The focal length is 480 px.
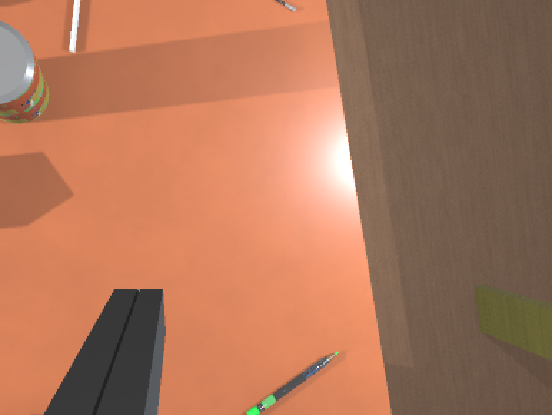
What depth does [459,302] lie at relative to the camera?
1705 mm

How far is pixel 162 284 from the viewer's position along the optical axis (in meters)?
0.47

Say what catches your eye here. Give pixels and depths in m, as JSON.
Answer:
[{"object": "pencil", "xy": [289, 385], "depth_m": 0.516}]

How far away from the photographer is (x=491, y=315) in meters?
1.68

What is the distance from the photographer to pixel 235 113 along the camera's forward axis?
1.576ft

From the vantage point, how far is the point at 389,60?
153.5cm

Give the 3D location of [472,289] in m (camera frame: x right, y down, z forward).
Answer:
(0.676, 0.282, 1.722)

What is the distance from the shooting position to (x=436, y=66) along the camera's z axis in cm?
160.3

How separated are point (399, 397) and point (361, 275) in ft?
4.13

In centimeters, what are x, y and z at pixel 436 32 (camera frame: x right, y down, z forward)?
(52.3, -57.2, 159.3)

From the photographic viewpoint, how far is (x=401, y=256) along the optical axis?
5.257 ft

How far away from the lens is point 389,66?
153.6cm

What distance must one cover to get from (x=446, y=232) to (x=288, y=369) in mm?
1274

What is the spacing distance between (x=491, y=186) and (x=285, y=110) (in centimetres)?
142.4

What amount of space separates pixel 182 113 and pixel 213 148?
0.148 feet
